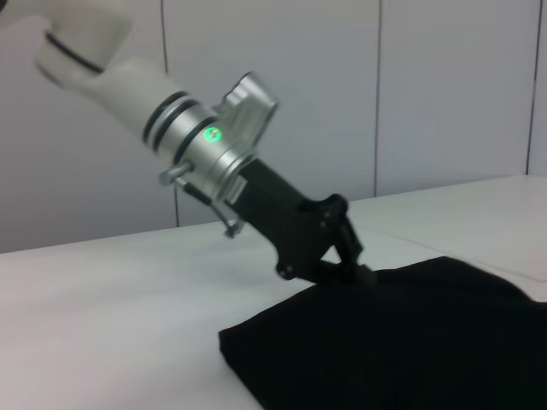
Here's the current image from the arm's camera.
Seen from the camera, of point (102, 39) and point (435, 83) the further one is point (435, 83).
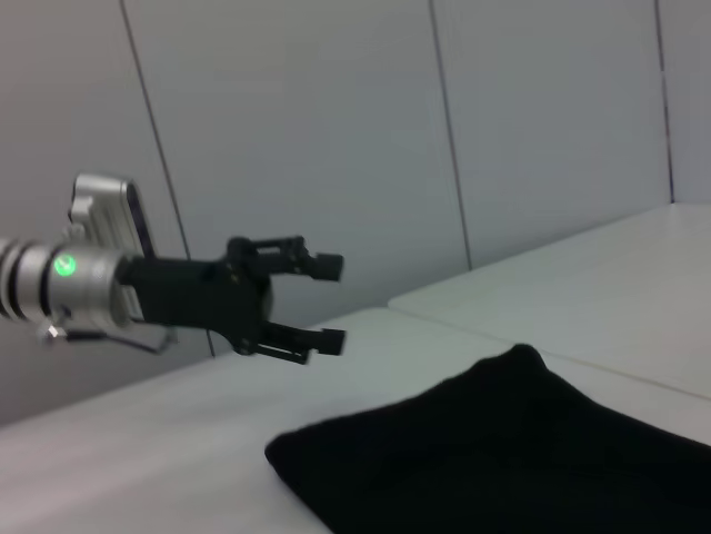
Seen from the camera, of point (340, 487) and point (566, 199) the further one is point (566, 199).
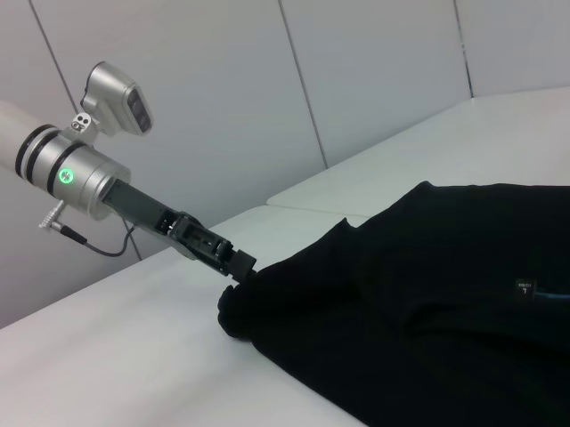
Seen from the camera, of point (96, 178) and point (362, 52) the further one is point (362, 52).
